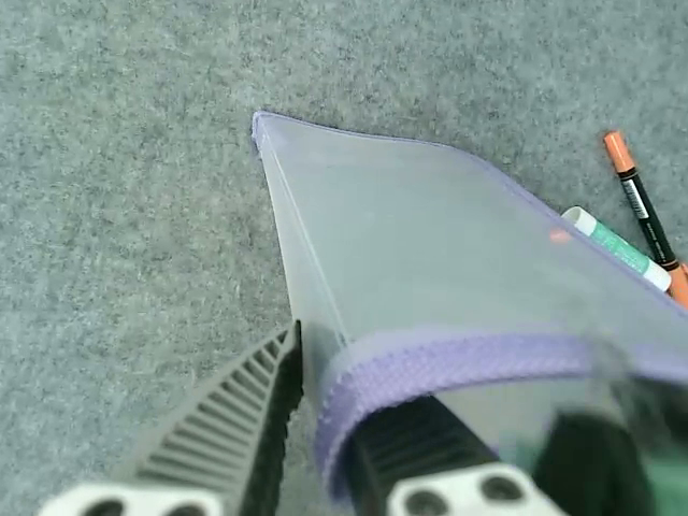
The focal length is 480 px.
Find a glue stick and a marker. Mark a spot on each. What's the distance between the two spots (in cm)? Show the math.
Glue stick: at (619, 247), depth ~ 30.4 cm
Marker: at (640, 204), depth ~ 31.8 cm
Gap in the image plane ~ 3.5 cm
Depth gap = 31.8 - 30.4 = 1.4 cm
Total distance = sqrt(gap in the image plane**2 + depth gap**2) = sqrt(3.5**2 + 1.4**2) = 3.8 cm
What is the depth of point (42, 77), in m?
0.24
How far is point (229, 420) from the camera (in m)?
0.10
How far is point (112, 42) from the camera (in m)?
0.25
